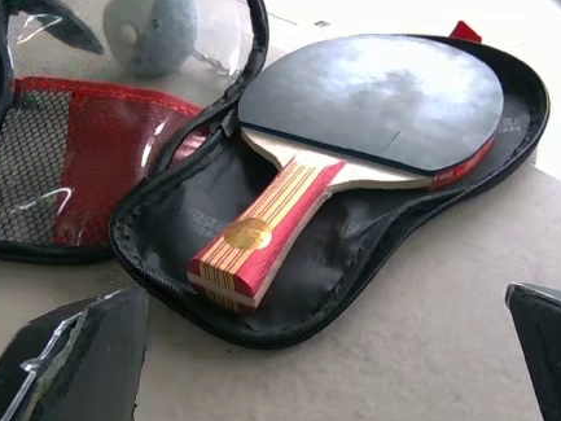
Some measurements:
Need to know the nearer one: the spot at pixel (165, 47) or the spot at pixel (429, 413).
the spot at pixel (429, 413)
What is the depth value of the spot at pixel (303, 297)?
7.2 inches
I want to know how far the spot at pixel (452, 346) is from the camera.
6.6 inches
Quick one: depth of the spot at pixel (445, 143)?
9.2 inches
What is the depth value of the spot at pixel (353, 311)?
7.1 inches
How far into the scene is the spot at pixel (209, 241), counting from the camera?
7.9 inches
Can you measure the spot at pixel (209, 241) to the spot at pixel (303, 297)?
1.8 inches
